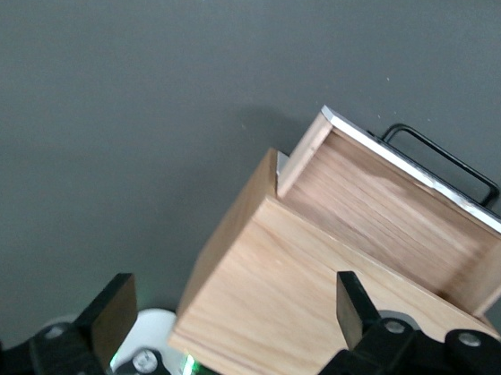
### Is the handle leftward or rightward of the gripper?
right

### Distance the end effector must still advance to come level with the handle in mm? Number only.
262

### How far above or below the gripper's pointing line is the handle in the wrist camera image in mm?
up by 31

